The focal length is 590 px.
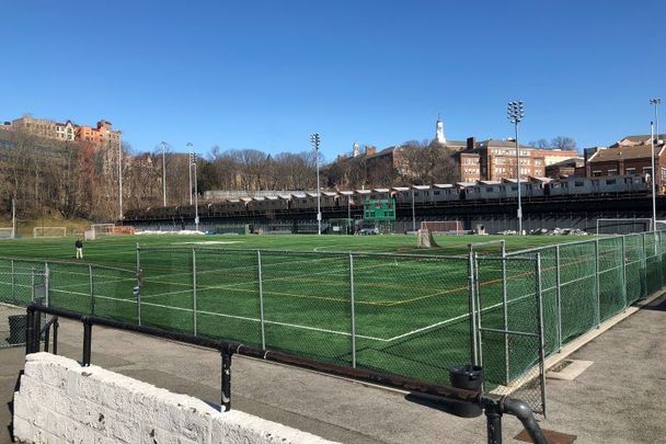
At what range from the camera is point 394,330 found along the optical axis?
12.9 m

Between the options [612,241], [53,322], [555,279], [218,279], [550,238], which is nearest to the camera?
[53,322]

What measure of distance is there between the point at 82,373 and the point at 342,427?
9.63ft

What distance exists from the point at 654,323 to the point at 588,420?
23.7ft

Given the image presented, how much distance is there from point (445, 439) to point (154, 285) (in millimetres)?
17017

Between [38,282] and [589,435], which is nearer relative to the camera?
[589,435]

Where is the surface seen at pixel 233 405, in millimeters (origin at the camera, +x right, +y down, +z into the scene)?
(-1282, 2365, 7676)

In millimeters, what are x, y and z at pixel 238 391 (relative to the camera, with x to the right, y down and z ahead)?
(-1334, 2391, 8359)

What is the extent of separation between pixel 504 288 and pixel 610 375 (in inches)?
90.9

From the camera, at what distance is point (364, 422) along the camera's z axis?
23.1 ft

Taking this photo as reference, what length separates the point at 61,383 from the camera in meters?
5.90

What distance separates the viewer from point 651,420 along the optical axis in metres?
7.00

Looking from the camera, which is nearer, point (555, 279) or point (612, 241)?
point (555, 279)

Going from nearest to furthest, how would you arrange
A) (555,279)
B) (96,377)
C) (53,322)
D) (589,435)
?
(96,377) → (589,435) → (53,322) → (555,279)

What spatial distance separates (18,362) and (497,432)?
9473mm

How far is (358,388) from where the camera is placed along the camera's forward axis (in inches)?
335

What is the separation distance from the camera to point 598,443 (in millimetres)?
6352

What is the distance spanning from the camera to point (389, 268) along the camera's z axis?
2802 cm

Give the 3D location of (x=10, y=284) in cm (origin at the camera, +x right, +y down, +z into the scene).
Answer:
(-1062, 206, 1955)

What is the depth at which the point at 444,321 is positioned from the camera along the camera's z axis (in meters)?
13.4

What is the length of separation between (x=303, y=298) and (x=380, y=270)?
9.97 metres

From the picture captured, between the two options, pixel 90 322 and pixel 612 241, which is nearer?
pixel 90 322

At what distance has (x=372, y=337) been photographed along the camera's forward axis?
12.2m
